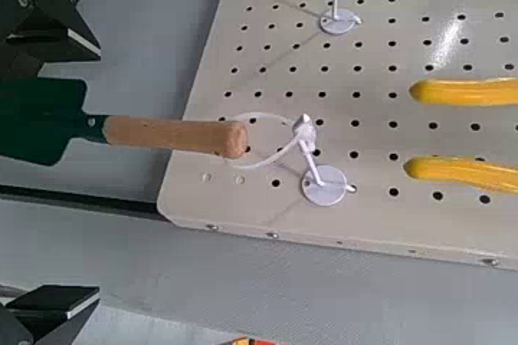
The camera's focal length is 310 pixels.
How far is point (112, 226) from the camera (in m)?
0.290
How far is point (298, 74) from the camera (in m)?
0.287
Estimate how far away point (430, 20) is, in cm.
28.1
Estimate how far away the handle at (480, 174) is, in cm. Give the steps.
Physical size ≈ 1.1 cm
Edge pixels: (478, 188), (482, 163)
Apparent size = √((482 - 478)² + (188 - 163)²) = 25 px
Depth = focal length × physical size / apparent size = 310 × 1.1 / 25 = 13.6 cm
